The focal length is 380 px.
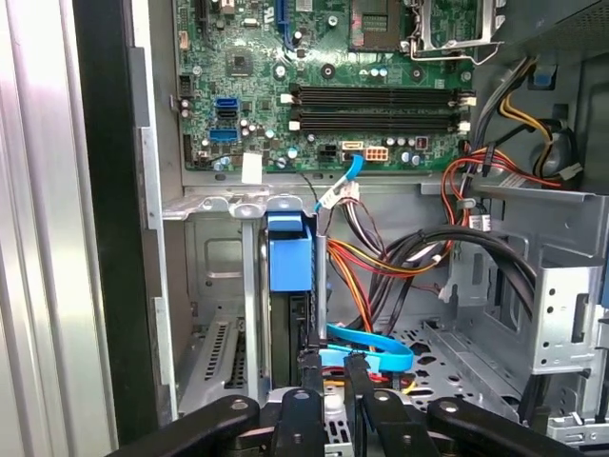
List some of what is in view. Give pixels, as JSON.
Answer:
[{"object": "blue flat cable", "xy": [371, 347]}]

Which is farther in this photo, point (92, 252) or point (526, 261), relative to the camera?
point (92, 252)

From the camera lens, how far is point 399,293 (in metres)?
0.37

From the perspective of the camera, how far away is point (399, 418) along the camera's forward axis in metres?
0.10

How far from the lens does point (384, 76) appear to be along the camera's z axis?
323 mm

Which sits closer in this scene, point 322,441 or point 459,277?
point 322,441

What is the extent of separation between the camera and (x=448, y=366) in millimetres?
303

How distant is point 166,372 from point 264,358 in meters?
0.05

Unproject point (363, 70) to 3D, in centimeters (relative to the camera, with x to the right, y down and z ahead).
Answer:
(5.1, -13.9, 32.1)

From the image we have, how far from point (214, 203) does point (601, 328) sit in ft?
0.74

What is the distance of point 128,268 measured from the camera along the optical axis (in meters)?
0.17

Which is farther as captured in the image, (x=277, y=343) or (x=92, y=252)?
(x=92, y=252)

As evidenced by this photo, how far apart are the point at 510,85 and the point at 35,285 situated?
0.46m

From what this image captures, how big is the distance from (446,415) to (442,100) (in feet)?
0.95

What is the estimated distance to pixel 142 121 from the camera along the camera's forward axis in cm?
16.4

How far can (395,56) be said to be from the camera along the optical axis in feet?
1.06

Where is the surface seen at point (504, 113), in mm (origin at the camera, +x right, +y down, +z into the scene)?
(166, -99, 309)

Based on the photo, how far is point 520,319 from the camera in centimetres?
27.3
